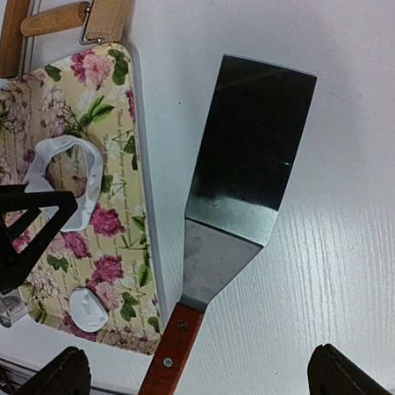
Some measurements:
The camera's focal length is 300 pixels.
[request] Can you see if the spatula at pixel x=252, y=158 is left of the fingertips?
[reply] No.
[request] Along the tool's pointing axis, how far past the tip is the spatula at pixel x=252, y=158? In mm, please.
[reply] Still 150 millimeters.
